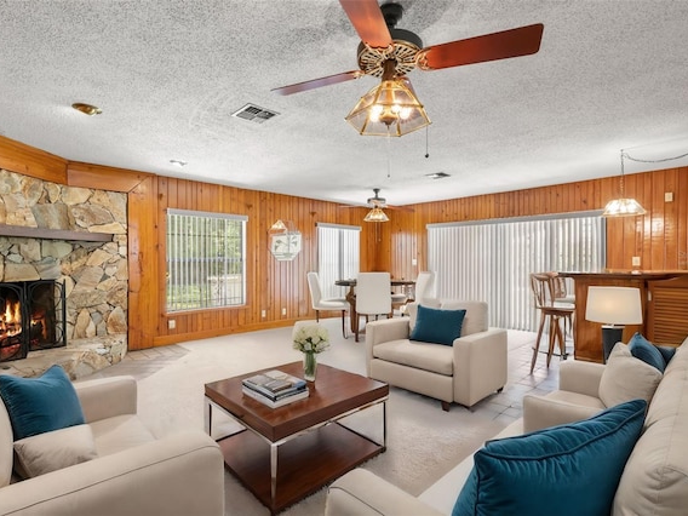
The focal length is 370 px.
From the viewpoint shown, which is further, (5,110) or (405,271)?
(405,271)

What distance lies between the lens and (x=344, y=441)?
96.8 inches

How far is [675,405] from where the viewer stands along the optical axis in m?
1.11

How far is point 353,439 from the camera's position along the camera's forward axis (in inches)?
98.3

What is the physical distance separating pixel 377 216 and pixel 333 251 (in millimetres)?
2315

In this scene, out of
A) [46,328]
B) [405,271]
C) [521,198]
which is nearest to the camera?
[46,328]

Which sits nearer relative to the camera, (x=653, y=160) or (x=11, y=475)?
(x=11, y=475)

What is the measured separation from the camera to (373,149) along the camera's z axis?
4.12m

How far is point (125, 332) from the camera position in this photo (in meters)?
4.84

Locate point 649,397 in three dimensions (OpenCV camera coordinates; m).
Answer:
(1.25, 0.57, 1.55)

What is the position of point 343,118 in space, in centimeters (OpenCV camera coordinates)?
(-1, -120, 319)

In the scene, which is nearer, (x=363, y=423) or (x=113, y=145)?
(x=363, y=423)

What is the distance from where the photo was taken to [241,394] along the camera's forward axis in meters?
2.26

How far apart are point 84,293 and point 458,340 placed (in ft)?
14.3

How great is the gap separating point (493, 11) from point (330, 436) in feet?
8.70

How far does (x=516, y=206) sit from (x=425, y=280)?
81.8 inches

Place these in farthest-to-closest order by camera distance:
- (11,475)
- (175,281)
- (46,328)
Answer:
(175,281) > (46,328) > (11,475)

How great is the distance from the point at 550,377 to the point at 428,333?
1.52 metres

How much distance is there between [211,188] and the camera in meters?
5.80

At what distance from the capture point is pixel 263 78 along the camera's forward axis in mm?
2451

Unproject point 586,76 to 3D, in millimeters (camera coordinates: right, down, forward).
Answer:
(1602, -1197, 2496)

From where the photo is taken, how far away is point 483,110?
10.0ft

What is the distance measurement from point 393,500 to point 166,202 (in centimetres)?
528
